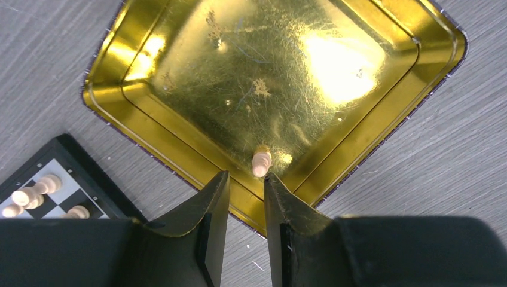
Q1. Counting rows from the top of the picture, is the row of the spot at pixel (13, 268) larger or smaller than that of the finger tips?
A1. larger

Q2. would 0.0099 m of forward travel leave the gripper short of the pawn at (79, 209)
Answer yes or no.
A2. yes

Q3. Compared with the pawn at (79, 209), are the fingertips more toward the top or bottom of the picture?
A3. top

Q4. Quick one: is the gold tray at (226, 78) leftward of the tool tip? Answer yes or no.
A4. yes

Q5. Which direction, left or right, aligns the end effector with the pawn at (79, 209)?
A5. left

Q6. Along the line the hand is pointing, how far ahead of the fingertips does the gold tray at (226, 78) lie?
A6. 8.7 cm

